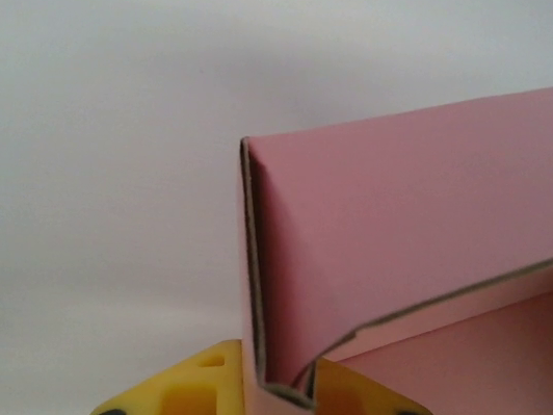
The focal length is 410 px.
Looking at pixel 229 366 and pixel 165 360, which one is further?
pixel 165 360

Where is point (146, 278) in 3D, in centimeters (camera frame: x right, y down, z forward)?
(-7.2, 3.9, 21.9)

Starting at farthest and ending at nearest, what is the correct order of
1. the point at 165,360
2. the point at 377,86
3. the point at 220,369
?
1. the point at 377,86
2. the point at 165,360
3. the point at 220,369

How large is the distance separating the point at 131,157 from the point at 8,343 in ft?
0.38

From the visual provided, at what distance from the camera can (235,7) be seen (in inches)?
11.75

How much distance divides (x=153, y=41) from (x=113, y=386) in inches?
8.31

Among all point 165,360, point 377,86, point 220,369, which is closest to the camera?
point 220,369

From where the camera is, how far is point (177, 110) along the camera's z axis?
257 mm

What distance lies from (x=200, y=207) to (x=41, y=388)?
123mm

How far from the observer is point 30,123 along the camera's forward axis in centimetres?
22.4

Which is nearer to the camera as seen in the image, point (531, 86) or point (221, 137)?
point (221, 137)

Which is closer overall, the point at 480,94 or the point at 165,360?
the point at 165,360

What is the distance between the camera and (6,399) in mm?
182

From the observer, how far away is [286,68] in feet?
0.97

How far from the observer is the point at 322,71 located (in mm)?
307

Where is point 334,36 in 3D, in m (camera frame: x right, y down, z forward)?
(0.045, -0.133, 0.322)

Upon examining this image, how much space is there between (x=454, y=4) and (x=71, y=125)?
350 millimetres

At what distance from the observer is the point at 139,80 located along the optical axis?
25.5 centimetres

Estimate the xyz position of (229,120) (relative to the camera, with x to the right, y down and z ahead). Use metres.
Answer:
(-0.031, -0.057, 0.268)

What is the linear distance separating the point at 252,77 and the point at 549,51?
0.32 m

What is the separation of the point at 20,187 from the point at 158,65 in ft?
0.37

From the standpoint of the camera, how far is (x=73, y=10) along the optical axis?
255 millimetres

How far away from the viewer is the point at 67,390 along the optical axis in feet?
0.63
